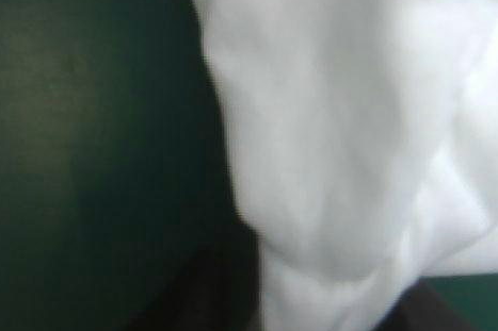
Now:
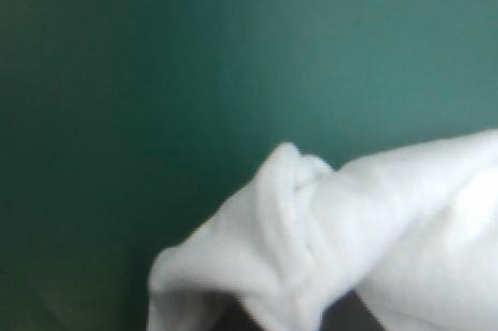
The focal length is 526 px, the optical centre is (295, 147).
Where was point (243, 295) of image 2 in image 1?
moved
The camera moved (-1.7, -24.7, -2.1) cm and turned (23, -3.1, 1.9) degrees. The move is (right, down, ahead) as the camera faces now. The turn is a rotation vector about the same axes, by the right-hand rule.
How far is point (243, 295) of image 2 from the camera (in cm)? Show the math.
Match in image 1: it moved, so can't triangulate
Depth ≈ 9.3 cm
